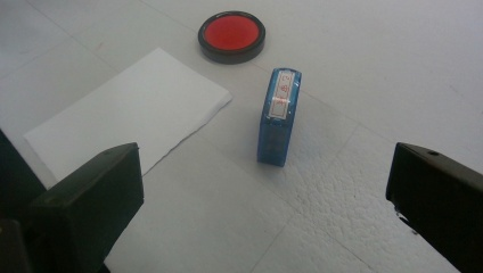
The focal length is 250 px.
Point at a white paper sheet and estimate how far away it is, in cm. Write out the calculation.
Pixel: (148, 108)
Endpoints: (54, 173), (203, 77)
Size in pixels = sqrt((203 - 54)**2 + (173 - 77)**2) = 177 px
True size ~ 14.8 cm
Depth = focal length * true size / size in pixels = 250 * 14.8 / 177 = 20.9 cm
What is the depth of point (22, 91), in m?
0.241
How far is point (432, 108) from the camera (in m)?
0.209
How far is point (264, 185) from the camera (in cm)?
18.2
